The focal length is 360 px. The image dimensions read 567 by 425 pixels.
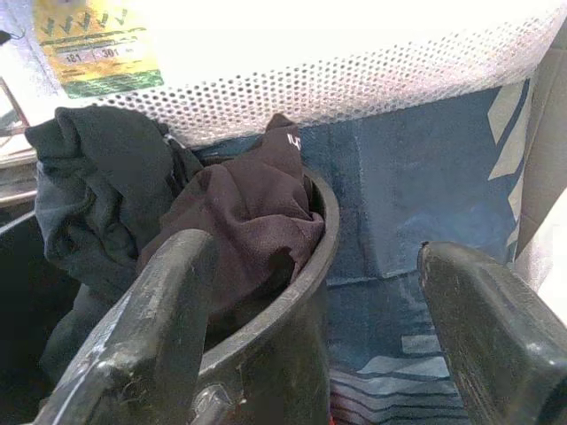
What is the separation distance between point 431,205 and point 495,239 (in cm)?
13.6

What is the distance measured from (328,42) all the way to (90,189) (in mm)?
244

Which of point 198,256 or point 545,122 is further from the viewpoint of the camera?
point 545,122

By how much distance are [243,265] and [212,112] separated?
0.631 ft

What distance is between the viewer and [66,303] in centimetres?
34.2

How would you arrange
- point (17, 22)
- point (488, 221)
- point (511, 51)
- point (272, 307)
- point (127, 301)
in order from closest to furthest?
point (127, 301) < point (272, 307) < point (17, 22) < point (511, 51) < point (488, 221)

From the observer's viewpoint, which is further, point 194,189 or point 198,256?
point 194,189

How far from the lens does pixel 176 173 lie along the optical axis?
1.013 ft

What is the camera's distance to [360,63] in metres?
0.348

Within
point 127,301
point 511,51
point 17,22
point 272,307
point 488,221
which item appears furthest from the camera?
point 488,221

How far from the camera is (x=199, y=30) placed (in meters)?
0.299

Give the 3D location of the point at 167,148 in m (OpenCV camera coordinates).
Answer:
(-0.100, -0.055, 0.300)

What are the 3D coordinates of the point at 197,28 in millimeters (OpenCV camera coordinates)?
(-75, -156, 299)

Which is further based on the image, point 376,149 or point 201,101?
point 376,149

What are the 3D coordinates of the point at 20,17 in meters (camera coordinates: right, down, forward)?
(-0.203, -0.151, 0.272)

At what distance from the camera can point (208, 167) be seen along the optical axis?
26.7 centimetres

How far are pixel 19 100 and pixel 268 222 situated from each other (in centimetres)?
28.2

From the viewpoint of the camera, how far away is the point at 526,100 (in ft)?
1.500

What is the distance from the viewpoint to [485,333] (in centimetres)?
7.0

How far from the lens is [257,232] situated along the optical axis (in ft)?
0.690

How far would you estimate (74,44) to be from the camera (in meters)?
0.290

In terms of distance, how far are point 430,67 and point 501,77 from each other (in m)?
0.116

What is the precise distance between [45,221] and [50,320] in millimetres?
100
